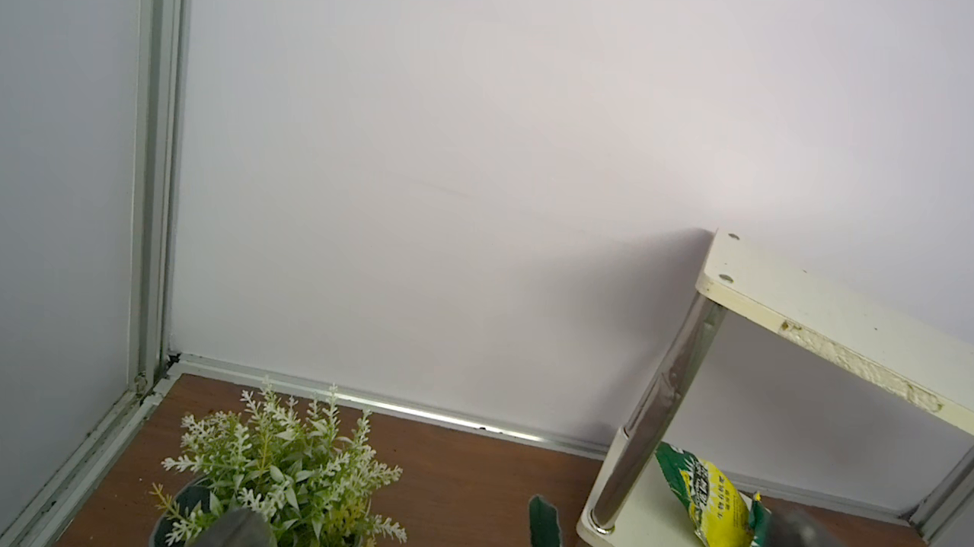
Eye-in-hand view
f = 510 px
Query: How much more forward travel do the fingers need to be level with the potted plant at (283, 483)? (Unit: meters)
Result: 0.157 m
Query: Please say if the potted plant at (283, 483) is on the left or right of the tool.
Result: left
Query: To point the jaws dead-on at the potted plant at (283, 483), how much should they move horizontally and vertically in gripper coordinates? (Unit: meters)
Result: left: 0.141 m; down: 0.193 m
